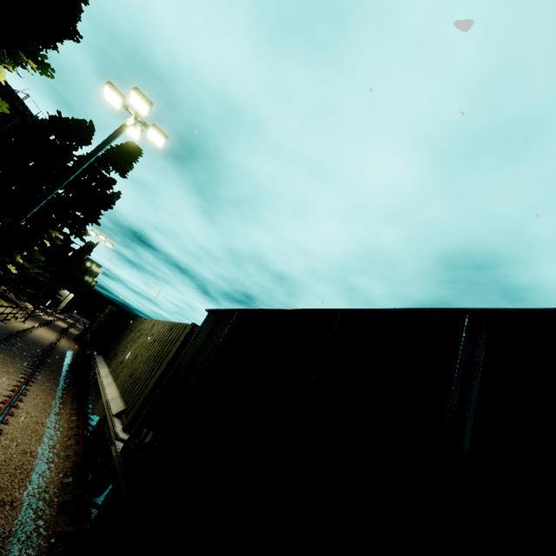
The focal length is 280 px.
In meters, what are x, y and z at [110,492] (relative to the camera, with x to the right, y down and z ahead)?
(-2.73, 3.50, 4.54)

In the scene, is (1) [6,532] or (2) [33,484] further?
(2) [33,484]

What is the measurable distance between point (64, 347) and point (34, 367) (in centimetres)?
1336

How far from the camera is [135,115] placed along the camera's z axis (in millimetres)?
10227

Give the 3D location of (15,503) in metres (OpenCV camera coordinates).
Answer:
(-4.58, 3.93, 4.85)

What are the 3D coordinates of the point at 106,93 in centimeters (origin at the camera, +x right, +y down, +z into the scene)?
(-612, -659, 992)

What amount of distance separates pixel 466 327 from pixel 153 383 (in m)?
6.40

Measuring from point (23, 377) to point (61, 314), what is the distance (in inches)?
2886

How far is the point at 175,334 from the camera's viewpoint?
7.73 m

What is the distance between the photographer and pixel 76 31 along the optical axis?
25.5 feet

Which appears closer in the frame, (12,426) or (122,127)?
(12,426)

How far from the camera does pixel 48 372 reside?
13.4 m

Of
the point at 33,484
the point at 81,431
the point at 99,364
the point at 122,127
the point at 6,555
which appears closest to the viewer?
the point at 6,555

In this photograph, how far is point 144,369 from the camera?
7.74 meters

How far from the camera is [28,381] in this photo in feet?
32.6

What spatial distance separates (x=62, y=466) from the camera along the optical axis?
655 centimetres

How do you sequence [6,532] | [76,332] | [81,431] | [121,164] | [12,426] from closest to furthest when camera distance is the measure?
[6,532], [12,426], [81,431], [121,164], [76,332]

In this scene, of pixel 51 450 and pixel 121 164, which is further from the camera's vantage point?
pixel 121 164

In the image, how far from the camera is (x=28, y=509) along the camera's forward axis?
488cm

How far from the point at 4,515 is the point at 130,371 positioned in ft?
13.8

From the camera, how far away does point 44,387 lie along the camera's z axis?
11203 millimetres

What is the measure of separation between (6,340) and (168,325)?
42.4ft

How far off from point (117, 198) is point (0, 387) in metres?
32.3
